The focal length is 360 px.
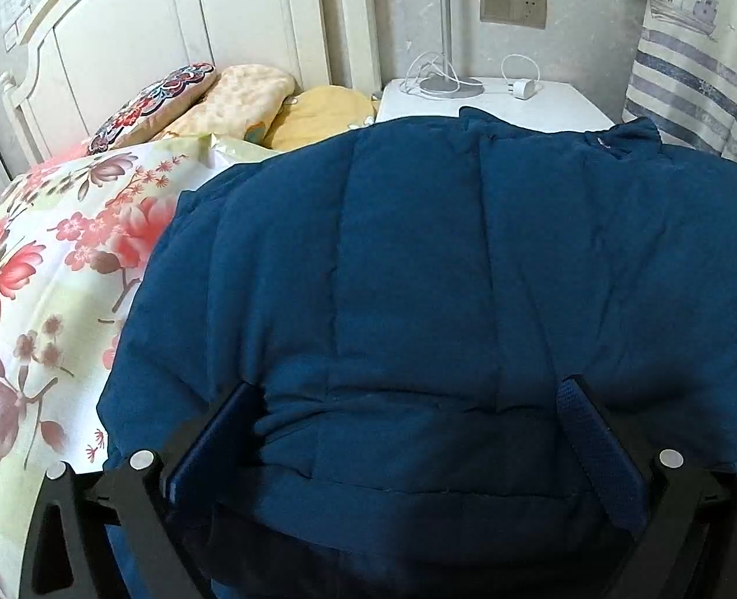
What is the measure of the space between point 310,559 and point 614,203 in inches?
6.44

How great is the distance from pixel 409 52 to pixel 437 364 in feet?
3.01

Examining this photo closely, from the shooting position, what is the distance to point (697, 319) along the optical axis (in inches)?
3.43

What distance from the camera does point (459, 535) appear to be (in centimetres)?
7.6

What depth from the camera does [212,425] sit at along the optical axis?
0.09 m

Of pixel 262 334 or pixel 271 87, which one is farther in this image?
pixel 271 87

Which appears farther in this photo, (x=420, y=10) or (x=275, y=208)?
(x=420, y=10)

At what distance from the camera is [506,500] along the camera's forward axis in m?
0.08

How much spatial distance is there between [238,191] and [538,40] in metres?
0.94

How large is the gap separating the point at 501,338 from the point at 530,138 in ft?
0.30

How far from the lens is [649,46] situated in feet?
1.39

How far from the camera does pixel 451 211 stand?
0.12 m

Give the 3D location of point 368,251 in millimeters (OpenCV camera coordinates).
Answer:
(0, -15, 115)

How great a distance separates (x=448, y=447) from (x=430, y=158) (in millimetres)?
101

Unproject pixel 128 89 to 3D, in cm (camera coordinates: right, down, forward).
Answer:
(-79.2, -64.3, 80.6)

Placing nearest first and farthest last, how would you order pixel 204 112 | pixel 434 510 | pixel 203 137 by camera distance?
pixel 434 510 < pixel 203 137 < pixel 204 112

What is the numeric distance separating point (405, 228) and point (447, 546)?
0.10m

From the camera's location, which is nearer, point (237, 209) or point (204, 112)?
point (237, 209)

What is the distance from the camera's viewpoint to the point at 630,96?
1.728ft

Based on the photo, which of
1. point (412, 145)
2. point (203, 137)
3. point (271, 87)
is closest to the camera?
point (412, 145)

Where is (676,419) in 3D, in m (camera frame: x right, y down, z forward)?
(0.100, 0.042, 0.081)

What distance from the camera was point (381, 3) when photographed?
652 millimetres

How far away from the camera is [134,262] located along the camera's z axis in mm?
194
